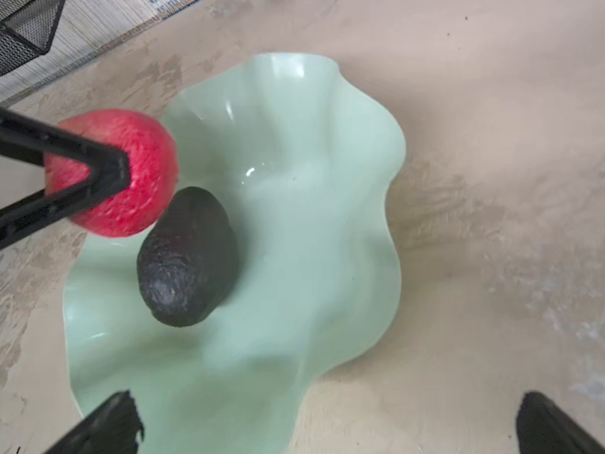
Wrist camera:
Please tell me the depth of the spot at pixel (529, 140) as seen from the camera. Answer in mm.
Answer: 212 mm
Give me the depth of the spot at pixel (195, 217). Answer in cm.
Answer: 25.9 cm
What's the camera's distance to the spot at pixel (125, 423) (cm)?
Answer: 9.6 cm
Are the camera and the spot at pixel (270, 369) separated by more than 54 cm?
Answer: no
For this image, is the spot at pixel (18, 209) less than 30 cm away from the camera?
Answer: yes
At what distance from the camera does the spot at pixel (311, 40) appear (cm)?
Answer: 34.2 cm
